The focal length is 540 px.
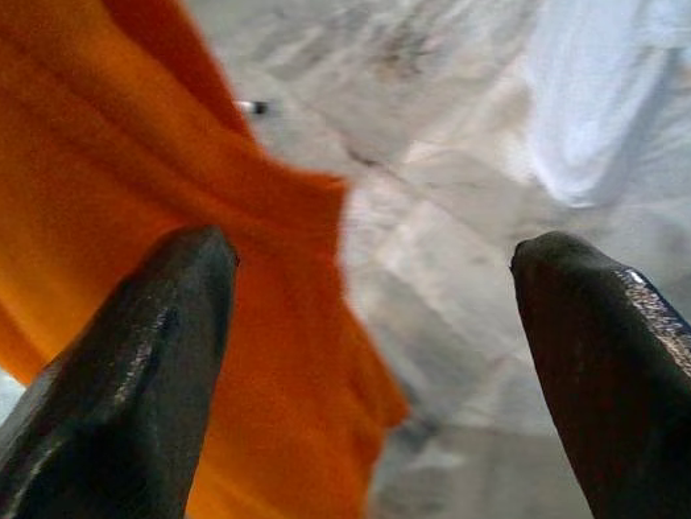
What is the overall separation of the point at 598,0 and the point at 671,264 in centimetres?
40.3

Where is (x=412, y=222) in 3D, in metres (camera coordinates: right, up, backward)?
(0.111, 0.062, -0.885)

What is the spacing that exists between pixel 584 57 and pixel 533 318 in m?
0.66

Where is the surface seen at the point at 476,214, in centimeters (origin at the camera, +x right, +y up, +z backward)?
(21.5, 7.4, -86.6)

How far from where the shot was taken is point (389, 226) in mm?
890

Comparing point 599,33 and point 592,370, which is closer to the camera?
point 592,370

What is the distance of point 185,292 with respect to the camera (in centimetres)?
7.5

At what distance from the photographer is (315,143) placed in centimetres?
103.3

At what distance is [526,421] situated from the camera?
69.2 centimetres

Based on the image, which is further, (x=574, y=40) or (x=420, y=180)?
(x=420, y=180)

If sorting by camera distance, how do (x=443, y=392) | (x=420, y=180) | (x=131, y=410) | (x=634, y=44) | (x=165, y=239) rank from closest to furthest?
(x=131, y=410), (x=165, y=239), (x=634, y=44), (x=443, y=392), (x=420, y=180)

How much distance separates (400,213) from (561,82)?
0.32 meters

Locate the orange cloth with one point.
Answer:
(103, 180)

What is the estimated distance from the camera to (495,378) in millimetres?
730

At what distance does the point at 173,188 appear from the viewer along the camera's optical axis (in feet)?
0.36

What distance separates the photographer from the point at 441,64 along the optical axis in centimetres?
109.4

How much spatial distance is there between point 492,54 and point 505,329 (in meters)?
0.61

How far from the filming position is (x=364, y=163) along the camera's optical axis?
977 mm
